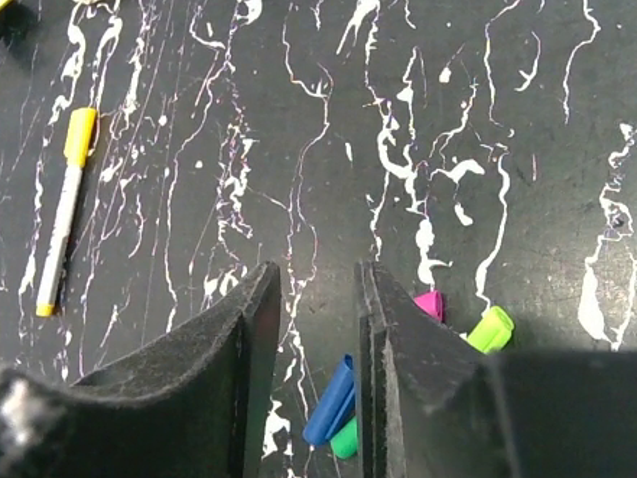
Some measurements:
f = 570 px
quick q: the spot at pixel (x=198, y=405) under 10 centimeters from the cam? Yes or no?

Yes.

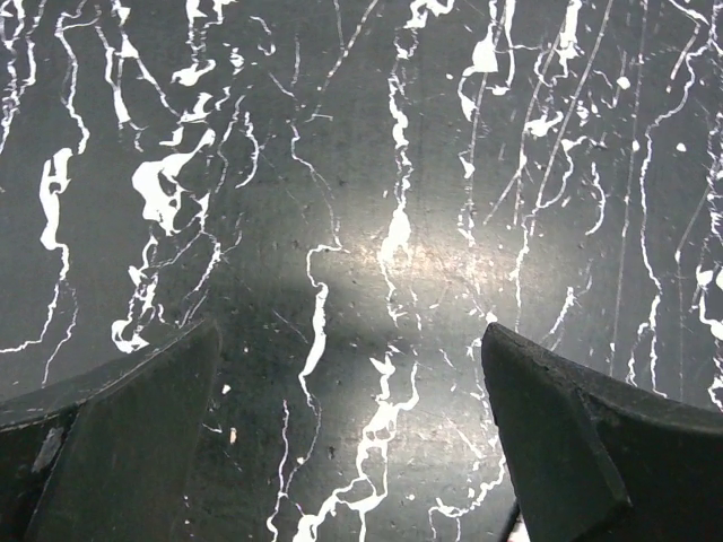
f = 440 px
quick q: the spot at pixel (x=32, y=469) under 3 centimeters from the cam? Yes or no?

No.

